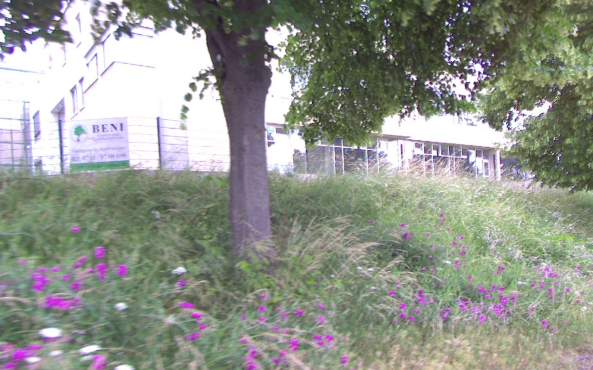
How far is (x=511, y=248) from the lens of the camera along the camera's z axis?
9.66 m

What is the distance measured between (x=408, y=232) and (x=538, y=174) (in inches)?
357

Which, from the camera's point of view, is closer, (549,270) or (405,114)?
(405,114)

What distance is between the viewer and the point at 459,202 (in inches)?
449

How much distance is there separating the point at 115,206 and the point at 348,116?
4.07m

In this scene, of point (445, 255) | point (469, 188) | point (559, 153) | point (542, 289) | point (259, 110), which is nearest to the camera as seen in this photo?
point (259, 110)

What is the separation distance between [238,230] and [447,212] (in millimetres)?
6480

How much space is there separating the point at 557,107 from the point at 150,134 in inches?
531

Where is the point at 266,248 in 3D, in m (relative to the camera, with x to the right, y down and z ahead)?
(-0.34, 0.68, 5.30)

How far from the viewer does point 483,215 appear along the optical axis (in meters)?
10.5

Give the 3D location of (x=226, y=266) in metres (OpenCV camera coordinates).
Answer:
(-0.76, 0.85, 5.14)

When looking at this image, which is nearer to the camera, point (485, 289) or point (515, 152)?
point (485, 289)

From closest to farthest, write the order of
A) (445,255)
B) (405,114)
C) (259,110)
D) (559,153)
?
1. (259,110)
2. (405,114)
3. (445,255)
4. (559,153)

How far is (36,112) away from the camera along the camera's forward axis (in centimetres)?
3897

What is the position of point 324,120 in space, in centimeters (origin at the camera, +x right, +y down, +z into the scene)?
(56, -123, 974)

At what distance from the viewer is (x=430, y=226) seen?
870 cm

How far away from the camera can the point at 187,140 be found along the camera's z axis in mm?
7397

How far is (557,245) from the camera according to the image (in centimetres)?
966

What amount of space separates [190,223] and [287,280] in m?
1.89

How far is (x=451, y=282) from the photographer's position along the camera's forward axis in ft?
19.3

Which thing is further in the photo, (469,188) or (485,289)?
(469,188)

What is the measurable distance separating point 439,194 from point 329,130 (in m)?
3.39

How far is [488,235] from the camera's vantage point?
9821 mm
